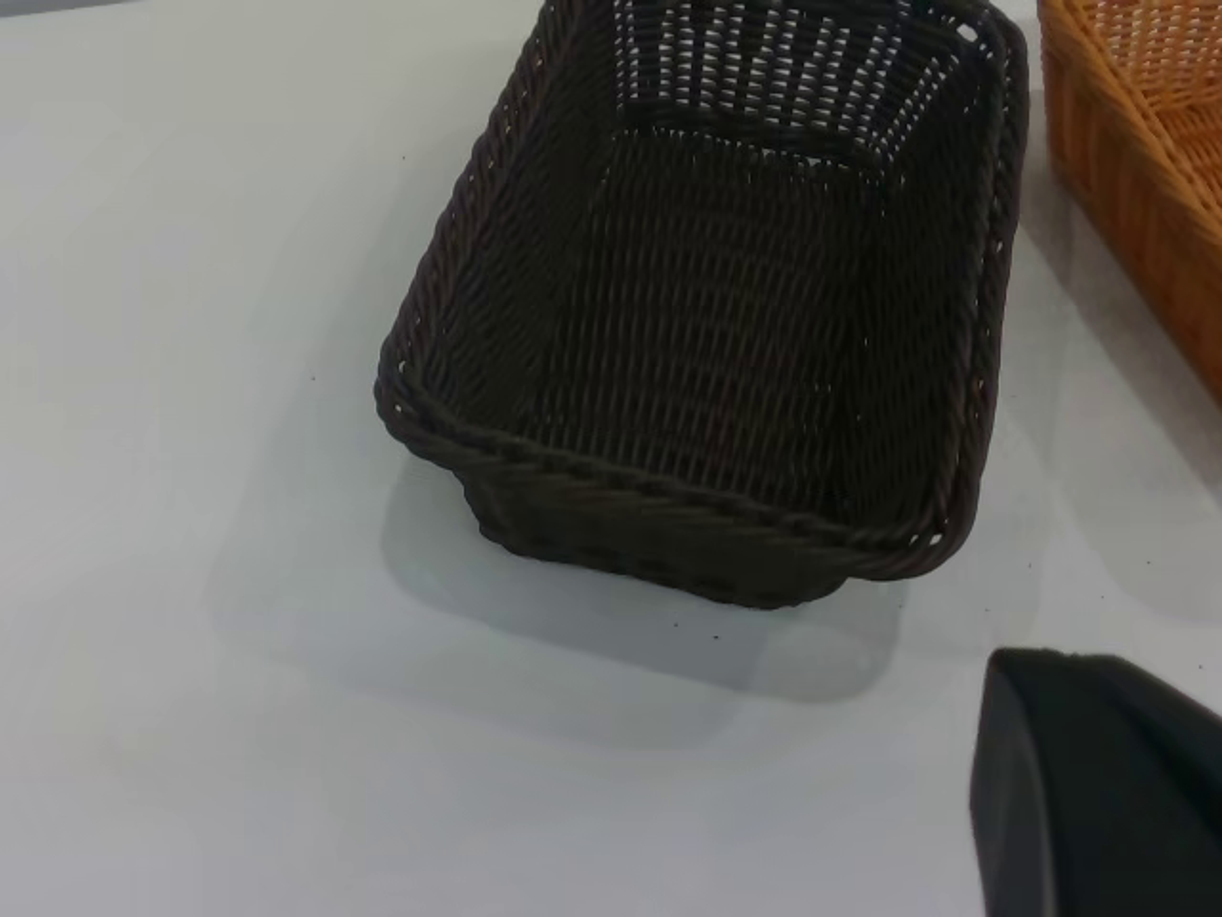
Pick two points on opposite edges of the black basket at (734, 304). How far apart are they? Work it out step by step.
Actual span ≈ 20.8 cm
Edges: (424, 252), (1003, 320)
Apparent span = √((1003 - 424)² + (320 - 252)²) = 583 px
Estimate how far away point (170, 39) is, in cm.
63.1
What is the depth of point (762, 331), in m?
0.526
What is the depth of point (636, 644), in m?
0.447
